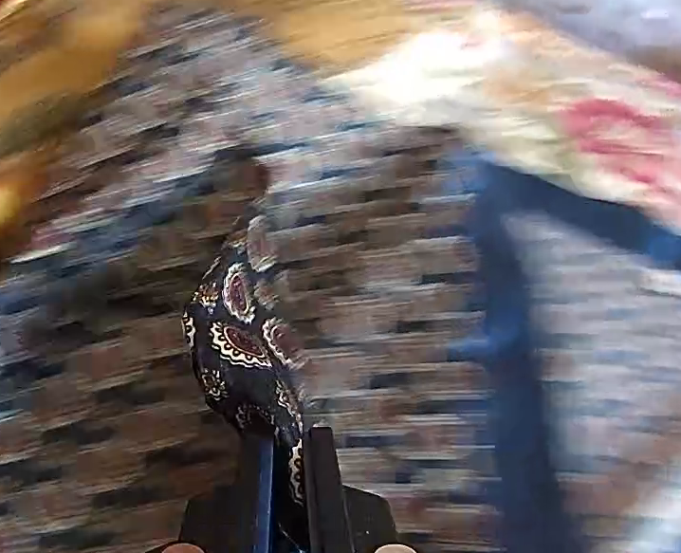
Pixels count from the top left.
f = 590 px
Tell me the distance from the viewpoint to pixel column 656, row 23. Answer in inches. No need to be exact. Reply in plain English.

Pixel column 656, row 23 sits 57 in from the camera.

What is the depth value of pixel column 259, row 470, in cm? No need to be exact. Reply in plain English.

The distance from the camera to pixel column 259, row 470 is 9 cm.

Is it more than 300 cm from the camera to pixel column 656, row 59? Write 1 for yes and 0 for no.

0

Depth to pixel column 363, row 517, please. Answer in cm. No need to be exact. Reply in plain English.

Looking through the camera, pixel column 363, row 517 is about 9 cm away.

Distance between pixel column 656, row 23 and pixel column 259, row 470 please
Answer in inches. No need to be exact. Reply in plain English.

distance from pixel column 656, row 23 to pixel column 259, row 470 is roughly 73 in

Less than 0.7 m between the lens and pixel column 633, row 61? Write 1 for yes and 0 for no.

0

